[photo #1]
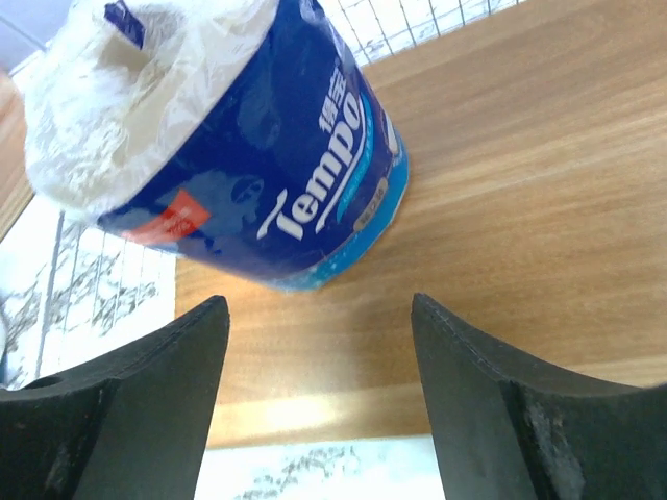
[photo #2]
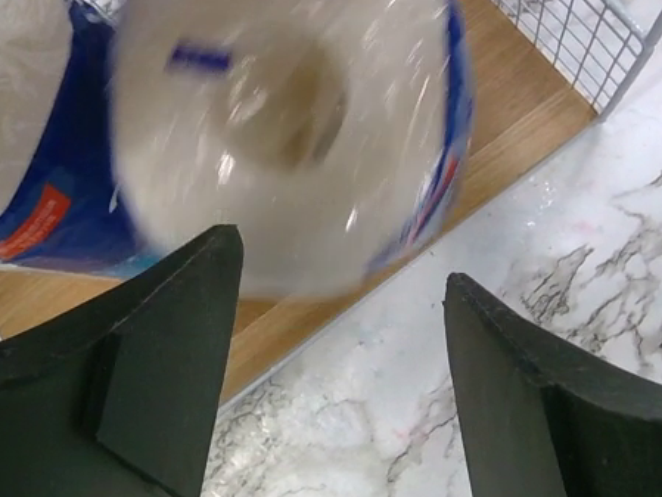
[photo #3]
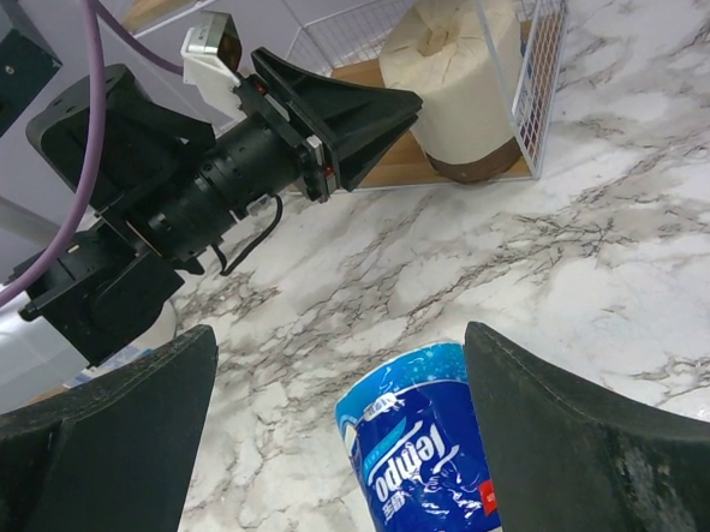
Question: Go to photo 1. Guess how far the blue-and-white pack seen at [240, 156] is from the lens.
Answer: Roughly 109mm

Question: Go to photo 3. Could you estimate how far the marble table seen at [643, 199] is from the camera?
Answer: Roughly 359mm

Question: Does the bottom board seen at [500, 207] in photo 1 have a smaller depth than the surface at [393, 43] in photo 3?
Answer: Yes

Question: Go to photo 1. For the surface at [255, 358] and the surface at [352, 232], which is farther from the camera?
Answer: The surface at [255, 358]

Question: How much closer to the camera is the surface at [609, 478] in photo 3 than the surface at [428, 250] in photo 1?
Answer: 118mm

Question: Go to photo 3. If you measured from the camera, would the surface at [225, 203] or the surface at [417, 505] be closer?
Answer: The surface at [417, 505]

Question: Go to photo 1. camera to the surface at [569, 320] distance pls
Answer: Roughly 152mm

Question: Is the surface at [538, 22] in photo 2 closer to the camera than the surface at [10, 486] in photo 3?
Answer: No

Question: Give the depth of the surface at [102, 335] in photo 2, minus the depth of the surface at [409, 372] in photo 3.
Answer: -195mm

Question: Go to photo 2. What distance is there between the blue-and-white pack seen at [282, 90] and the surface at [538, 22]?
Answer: Roughly 174mm

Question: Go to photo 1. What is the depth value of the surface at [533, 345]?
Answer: Roughly 154mm

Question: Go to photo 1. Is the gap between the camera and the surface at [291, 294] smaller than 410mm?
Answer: Yes

